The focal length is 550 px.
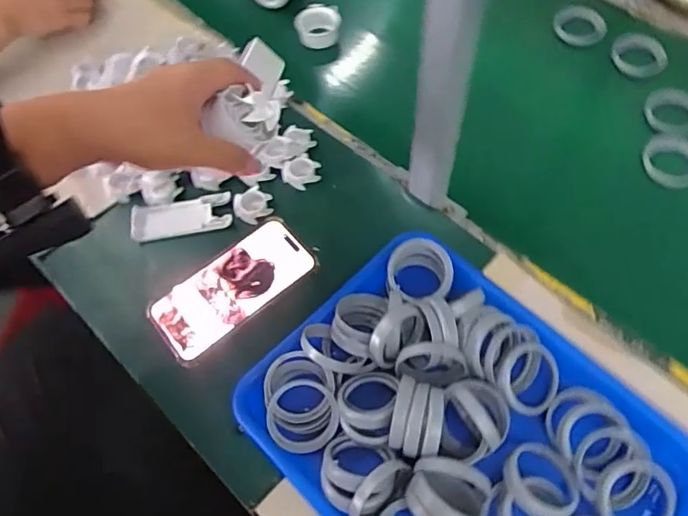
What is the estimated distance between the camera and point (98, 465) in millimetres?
586

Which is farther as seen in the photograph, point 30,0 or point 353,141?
point 30,0

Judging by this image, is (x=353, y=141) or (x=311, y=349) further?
(x=353, y=141)

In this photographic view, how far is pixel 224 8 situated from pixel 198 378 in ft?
3.11

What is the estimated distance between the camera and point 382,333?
1.538 feet

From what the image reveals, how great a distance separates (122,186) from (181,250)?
10.0 centimetres

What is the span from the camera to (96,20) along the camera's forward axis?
801mm

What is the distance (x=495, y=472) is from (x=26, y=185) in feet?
1.40

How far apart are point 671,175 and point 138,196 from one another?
0.60m

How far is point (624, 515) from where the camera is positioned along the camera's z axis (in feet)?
1.45

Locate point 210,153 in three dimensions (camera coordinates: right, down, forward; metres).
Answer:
(-0.102, -0.080, 0.425)

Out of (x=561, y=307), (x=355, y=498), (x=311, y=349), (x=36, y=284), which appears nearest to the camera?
(x=355, y=498)

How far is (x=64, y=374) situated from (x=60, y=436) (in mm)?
64

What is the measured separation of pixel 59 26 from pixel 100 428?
559 mm

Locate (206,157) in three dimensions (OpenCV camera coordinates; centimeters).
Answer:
(-10.6, -7.7, 42.4)

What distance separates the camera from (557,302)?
0.54 m

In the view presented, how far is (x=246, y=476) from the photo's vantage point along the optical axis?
55.8 centimetres

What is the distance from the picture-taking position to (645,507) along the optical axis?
1.438 feet

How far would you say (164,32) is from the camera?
31.24 inches

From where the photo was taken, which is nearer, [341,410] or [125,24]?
[341,410]

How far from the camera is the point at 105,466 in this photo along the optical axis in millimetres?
585

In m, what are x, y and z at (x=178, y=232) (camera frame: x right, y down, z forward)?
(-0.182, -0.028, 0.609)

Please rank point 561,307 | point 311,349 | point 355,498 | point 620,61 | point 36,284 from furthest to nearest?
point 620,61, point 36,284, point 561,307, point 311,349, point 355,498
